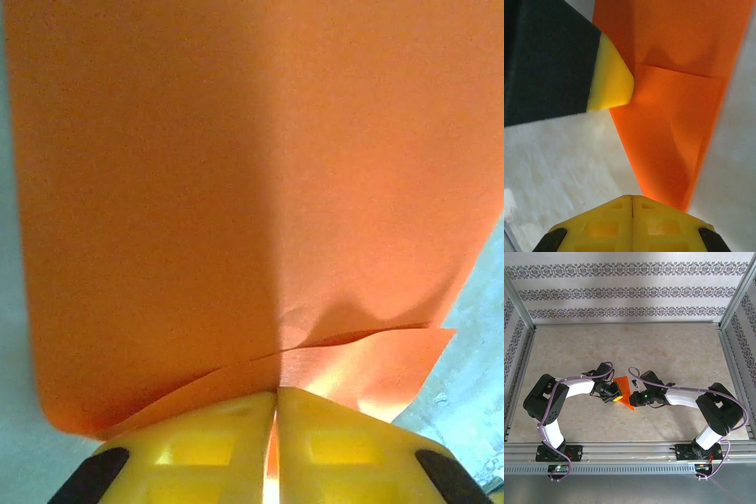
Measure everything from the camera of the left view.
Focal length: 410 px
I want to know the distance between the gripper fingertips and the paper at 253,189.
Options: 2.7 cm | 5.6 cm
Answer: 5.6 cm
